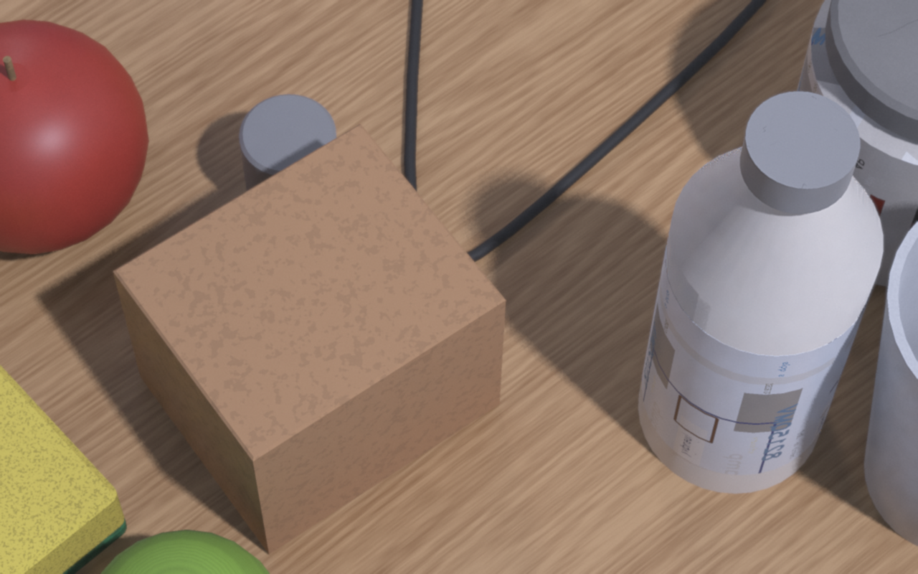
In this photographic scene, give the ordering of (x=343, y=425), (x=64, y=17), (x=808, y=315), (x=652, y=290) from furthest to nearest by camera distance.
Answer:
(x=64, y=17) → (x=652, y=290) → (x=343, y=425) → (x=808, y=315)

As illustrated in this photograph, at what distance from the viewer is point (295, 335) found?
2.182 ft

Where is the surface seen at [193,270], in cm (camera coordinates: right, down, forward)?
(-7.9, -0.5, 67.5)

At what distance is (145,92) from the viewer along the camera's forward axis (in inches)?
31.20

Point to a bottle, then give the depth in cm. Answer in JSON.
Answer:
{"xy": [760, 298], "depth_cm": 61.7}

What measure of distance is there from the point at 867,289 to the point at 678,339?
0.060 metres

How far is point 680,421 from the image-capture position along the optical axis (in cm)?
69.4

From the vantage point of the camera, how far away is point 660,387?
2.273ft

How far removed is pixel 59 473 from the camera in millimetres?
692

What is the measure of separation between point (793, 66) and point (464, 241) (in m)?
0.137

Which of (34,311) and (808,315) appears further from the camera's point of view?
(34,311)

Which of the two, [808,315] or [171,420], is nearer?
[808,315]

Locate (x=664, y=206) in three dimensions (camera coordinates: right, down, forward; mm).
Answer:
(70, -28, 773)

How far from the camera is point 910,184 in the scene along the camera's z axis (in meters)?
0.695

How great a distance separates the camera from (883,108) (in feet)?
2.218

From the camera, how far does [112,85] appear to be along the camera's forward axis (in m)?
0.724

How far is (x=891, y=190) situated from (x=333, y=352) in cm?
18.2

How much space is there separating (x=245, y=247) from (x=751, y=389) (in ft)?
0.513
